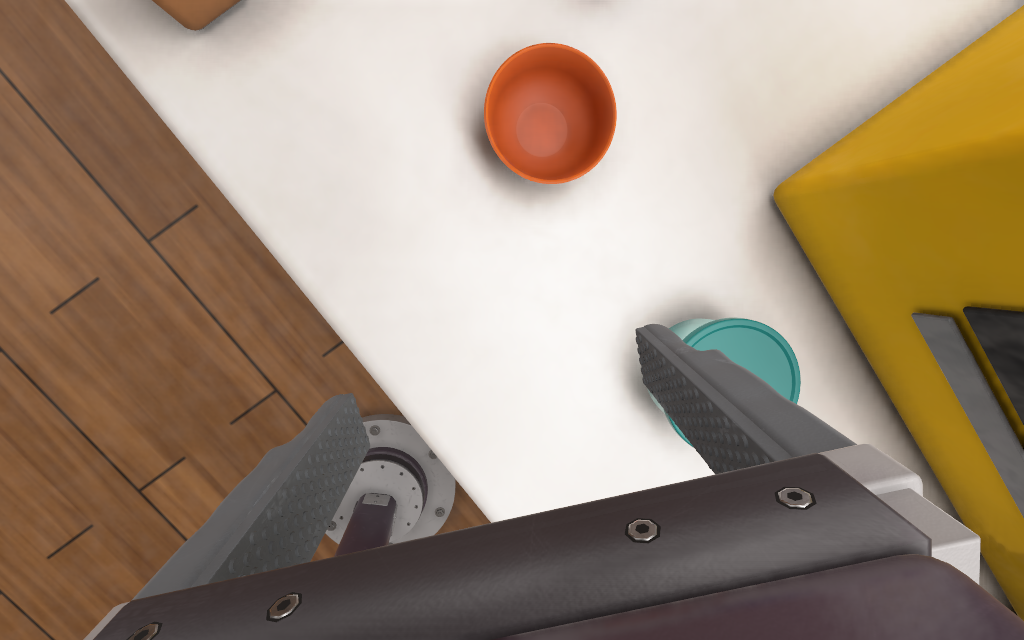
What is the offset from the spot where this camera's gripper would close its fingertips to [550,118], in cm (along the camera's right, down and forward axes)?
(3.7, -19.4, 20.7)

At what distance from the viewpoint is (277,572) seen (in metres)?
0.072

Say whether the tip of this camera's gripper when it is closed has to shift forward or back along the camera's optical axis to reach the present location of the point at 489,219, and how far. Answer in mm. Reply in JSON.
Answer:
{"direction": "forward", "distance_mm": 220}

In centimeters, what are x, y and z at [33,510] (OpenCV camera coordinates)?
(-115.7, 46.1, 113.6)

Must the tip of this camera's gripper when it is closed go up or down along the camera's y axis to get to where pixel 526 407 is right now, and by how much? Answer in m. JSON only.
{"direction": "down", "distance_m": 0.053}

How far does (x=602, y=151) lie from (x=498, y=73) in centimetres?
9.5

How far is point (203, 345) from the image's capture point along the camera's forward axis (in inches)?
44.23

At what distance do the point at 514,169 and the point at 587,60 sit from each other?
0.096 meters

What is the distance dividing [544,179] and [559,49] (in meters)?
0.093

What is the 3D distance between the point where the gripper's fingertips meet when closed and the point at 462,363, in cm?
23.8

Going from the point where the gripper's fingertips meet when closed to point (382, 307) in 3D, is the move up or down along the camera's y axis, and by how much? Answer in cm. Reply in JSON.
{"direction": "up", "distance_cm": 3.8}

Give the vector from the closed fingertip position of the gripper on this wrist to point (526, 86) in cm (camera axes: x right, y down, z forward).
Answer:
(1.7, -21.5, 19.4)

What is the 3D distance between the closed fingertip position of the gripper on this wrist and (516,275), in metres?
0.238

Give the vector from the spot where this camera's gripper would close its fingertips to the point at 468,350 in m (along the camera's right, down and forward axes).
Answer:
(-0.034, 0.000, 0.234)

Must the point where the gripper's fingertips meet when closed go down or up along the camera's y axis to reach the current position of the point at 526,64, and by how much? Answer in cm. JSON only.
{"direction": "up", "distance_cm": 22.1}

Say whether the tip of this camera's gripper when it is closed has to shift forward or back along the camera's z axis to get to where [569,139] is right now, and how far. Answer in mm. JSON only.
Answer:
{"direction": "forward", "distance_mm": 209}

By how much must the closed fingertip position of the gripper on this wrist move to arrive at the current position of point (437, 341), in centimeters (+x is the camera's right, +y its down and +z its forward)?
(-6.1, -0.8, 23.0)

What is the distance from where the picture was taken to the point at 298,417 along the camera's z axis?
116.8 centimetres

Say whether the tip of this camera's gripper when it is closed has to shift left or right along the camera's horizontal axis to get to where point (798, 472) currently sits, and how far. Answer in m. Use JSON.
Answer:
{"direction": "right", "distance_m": 0.046}

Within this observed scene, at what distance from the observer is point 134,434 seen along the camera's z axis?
44.70 inches
